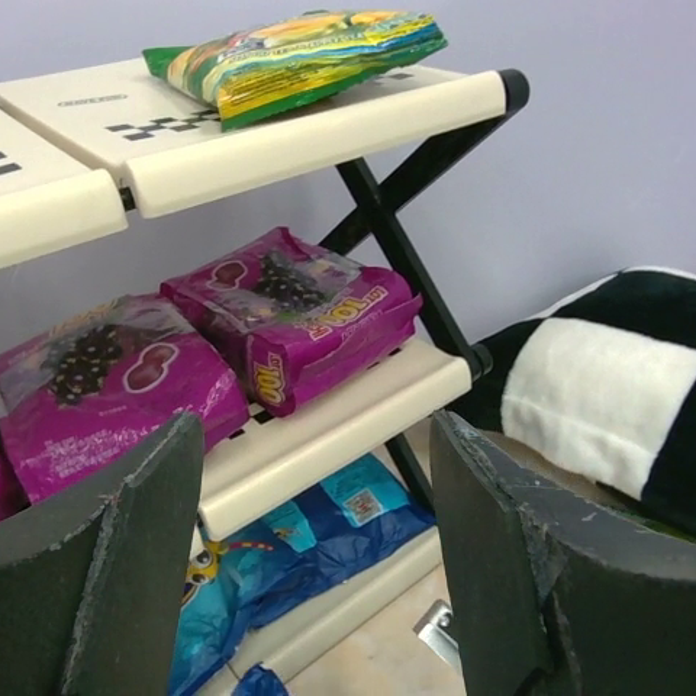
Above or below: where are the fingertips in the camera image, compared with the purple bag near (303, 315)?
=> below
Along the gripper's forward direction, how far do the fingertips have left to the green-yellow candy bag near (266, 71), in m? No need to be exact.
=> 0.20 metres
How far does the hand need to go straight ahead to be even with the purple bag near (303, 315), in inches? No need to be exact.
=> 9 inches
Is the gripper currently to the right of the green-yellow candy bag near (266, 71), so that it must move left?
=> yes
